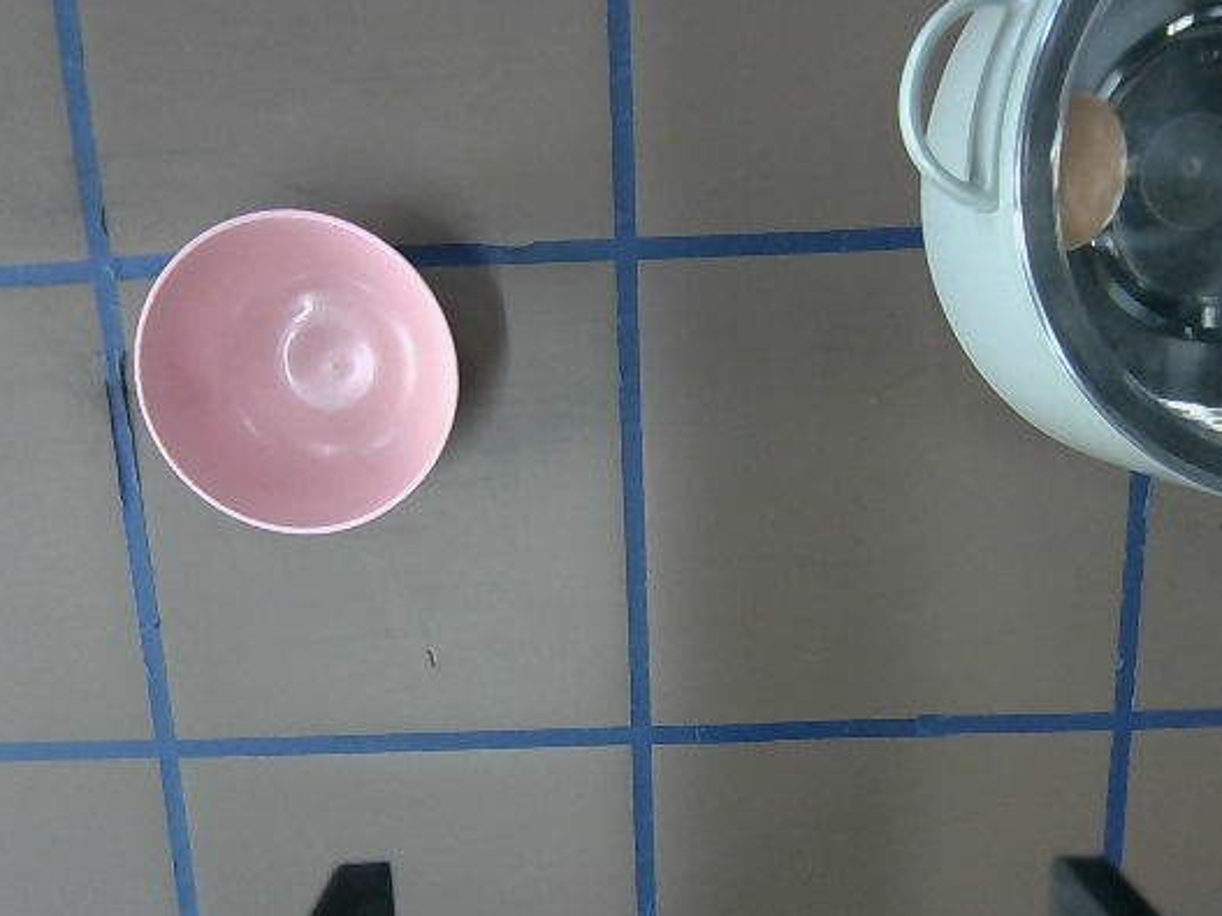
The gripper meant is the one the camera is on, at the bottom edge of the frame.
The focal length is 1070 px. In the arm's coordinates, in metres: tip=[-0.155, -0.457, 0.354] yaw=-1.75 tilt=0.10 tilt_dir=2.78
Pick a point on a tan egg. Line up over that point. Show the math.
Tan egg: at (1093, 149)
Going straight down, the gripper lands at: (672, 466)
Offset right in the picture: about 0.159 m
Offset up in the picture: about 0.134 m
Picture right, in the arm's axes = (cos(yaw), sin(yaw)) = (cos(-1.75), sin(-1.75)) = (-0.178, -0.984)
Picture up, in the arm's axes = (-sin(yaw), cos(yaw)) = (0.984, -0.178)
Move = offset right * picture right + offset up * picture up = 0.159 * (-0.178, -0.984) + 0.134 * (0.984, -0.178) = (0.104, -0.180) m
New position = tip + move = (-0.155, -0.457) + (0.104, -0.180) = (-0.051, -0.637) m
Distance to move = sqrt(0.104^2 + (-0.180)^2) = 0.208 m
Lined up already (within 0.02 m)? 0.208 >= 0.02, so no
